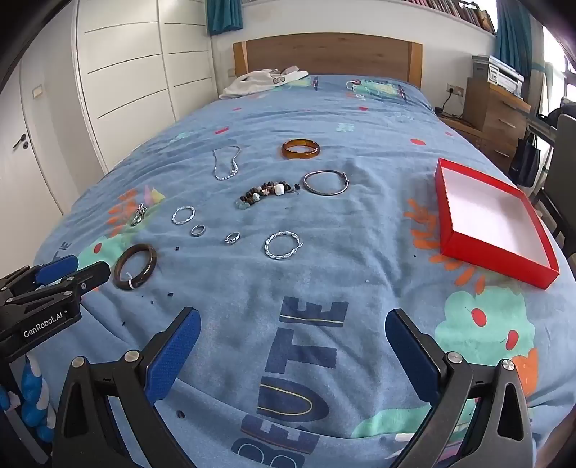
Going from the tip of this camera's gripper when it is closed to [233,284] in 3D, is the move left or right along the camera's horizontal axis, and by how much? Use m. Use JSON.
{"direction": "left", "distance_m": 0.060}

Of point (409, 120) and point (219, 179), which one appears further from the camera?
point (409, 120)

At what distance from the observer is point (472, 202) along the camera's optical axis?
28.0 centimetres

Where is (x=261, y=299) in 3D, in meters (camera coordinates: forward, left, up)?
(0.203, 0.030, -0.050)

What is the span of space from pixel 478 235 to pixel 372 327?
0.715 ft

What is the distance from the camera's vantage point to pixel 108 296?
0.209 metres

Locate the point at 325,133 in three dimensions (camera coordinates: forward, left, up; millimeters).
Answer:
(488, -79, 273)

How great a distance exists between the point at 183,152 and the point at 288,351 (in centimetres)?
52.1

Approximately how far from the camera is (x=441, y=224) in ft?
0.791

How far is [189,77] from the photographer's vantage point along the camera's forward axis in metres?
1.277

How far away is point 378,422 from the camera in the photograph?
124 millimetres

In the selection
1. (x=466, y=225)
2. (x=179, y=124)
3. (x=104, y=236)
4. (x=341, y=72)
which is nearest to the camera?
(x=466, y=225)

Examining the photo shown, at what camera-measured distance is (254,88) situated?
46.76 inches

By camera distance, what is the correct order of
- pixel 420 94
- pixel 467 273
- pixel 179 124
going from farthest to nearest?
pixel 420 94 > pixel 179 124 > pixel 467 273

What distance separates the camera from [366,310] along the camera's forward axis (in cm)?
18.5

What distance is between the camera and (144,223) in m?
0.308

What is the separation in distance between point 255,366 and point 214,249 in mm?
143

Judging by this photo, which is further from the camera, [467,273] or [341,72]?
[341,72]

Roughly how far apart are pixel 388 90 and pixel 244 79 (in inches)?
39.99

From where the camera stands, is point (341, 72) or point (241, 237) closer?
point (241, 237)

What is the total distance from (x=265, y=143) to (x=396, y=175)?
27.9cm

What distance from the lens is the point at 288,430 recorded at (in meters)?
0.129

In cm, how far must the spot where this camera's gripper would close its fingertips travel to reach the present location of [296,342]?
6.6

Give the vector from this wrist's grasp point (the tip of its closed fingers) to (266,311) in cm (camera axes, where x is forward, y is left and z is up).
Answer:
(6.6, 2.6, -2.3)

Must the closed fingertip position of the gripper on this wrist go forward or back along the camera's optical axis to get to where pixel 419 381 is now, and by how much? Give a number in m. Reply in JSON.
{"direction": "back", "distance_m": 0.068}

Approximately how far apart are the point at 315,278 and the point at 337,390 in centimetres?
10.6

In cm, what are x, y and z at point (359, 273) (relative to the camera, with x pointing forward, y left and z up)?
(21.1, -6.5, -2.7)
